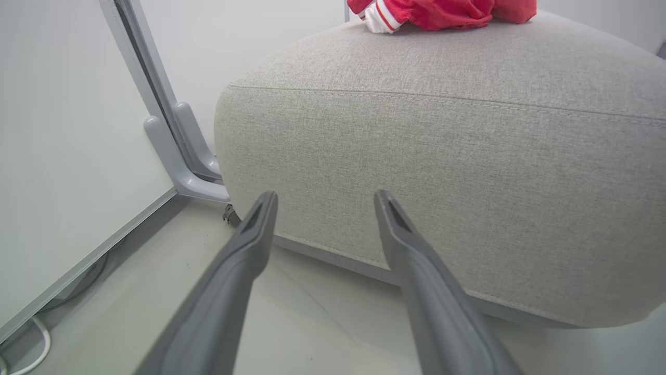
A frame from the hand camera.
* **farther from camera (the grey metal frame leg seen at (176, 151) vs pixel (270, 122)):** the grey metal frame leg seen at (176, 151)
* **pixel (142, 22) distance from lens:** 455 millimetres
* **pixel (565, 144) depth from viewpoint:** 188 millimetres
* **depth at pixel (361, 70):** 261 millimetres
